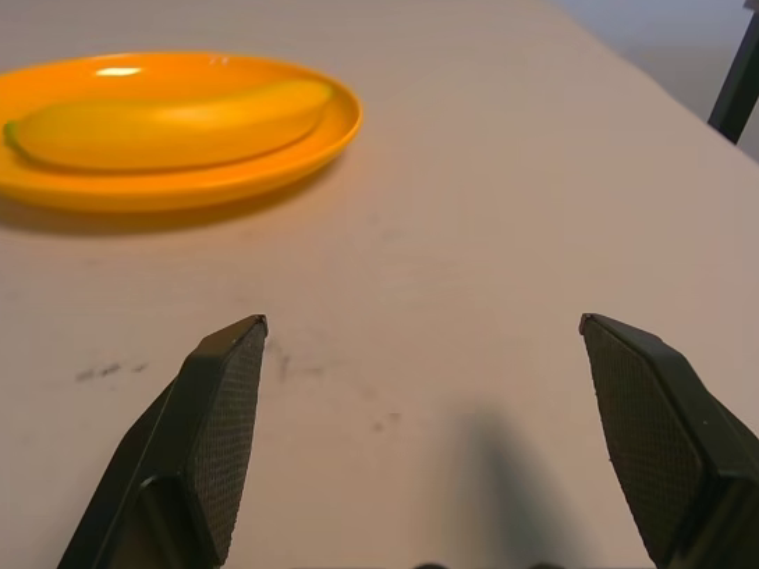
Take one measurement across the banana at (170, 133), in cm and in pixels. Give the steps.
True span ≈ 3.0 cm
Opposite edges: (167, 100), (173, 167)
Span in the image = √((173 − 167)² + (167 − 100)²) = 67 px
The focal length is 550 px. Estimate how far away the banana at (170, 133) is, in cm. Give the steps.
Depth = focal length × true span ÷ span in the image = 550 × 3.0 ÷ 67 = 24.6 cm
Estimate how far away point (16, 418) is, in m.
0.160
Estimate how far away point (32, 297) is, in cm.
20.2
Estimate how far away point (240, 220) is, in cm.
24.9
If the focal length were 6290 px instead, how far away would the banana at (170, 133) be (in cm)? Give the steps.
Depth = focal length × true span ÷ span in the image = 6290 × 3.0 ÷ 67 = 281.6 cm
